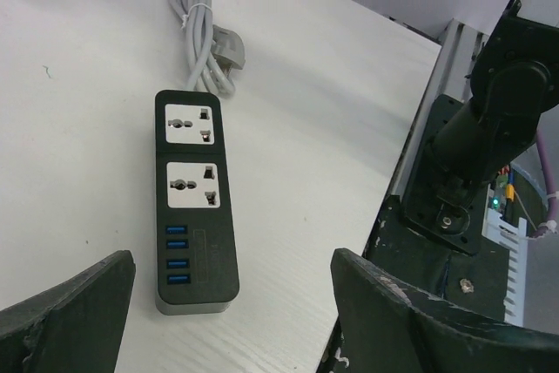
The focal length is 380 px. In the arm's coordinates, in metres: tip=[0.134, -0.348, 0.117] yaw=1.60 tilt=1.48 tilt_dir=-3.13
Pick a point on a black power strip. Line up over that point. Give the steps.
Black power strip: at (194, 205)
Spot straight below the gripper: (200, 334)
Gap right in the image ≈ -0.012 m
Gap up in the image ≈ 0.069 m
Image right, in the arm's axes = (cos(yaw), sin(yaw)) = (cos(1.60), sin(1.60)) = (-0.029, 1.000)
Image up, in the arm's axes = (-sin(yaw), cos(yaw)) = (-1.000, -0.029)
Move = gap right × image right + gap up × image up = -0.012 × (-0.029, 1.000) + 0.069 × (-1.000, -0.029) = (-0.069, -0.014) m
Goal = tip + move = (0.134, -0.348) + (-0.069, -0.014) = (0.065, -0.362) m
Length of the move = √((-0.069)² + (-0.014)²) = 0.070 m
Lined up before the move (within 0.02 m)? 0.070 ≥ 0.02, so no
